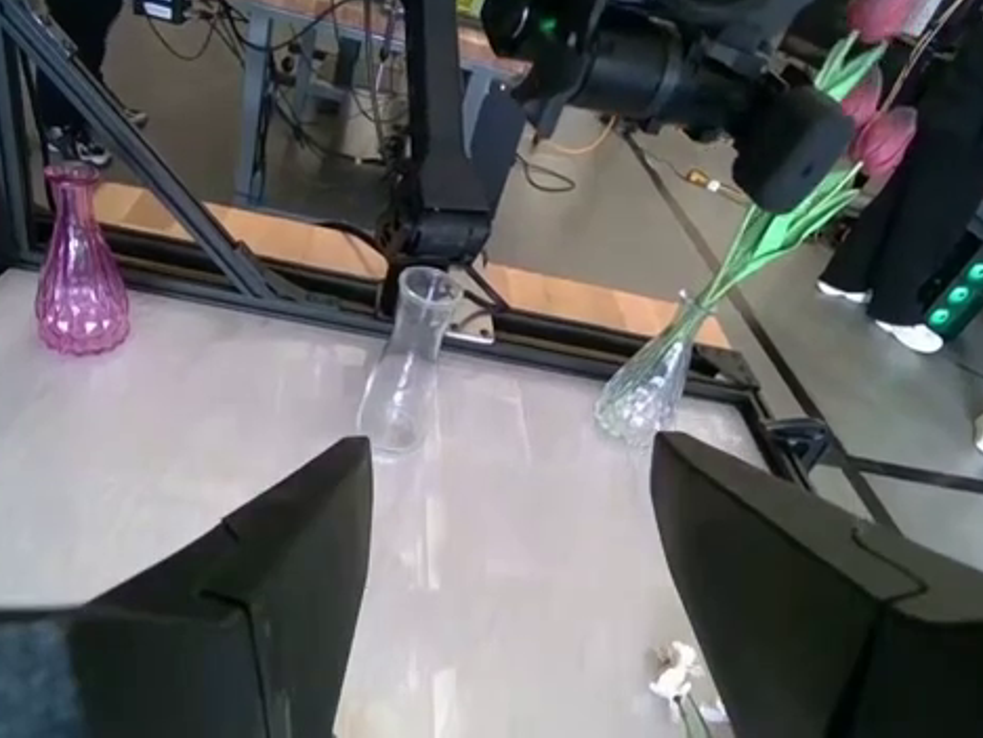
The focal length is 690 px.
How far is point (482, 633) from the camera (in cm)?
44.1
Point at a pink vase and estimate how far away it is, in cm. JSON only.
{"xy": [82, 293], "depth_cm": 52.1}
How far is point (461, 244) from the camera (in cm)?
59.0
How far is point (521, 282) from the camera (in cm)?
79.5
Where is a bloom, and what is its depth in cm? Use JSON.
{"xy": [885, 137], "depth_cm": 45.5}
